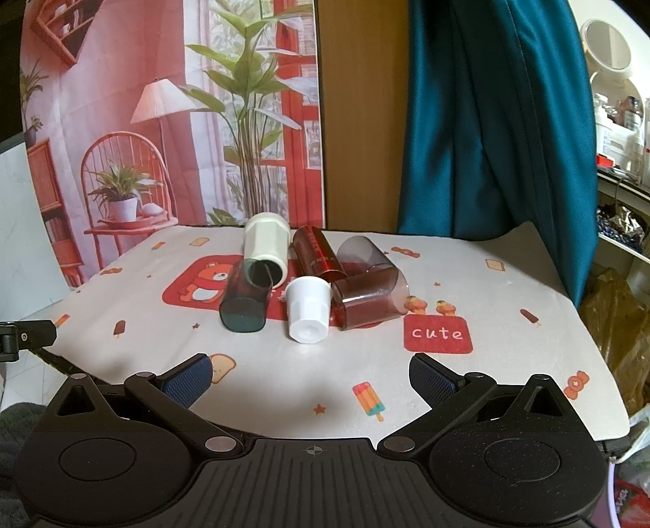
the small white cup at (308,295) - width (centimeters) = 5
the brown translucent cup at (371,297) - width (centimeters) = 7
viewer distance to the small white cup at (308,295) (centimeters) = 37
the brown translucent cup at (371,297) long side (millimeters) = 100
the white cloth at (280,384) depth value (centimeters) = 33
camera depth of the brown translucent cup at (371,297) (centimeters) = 37
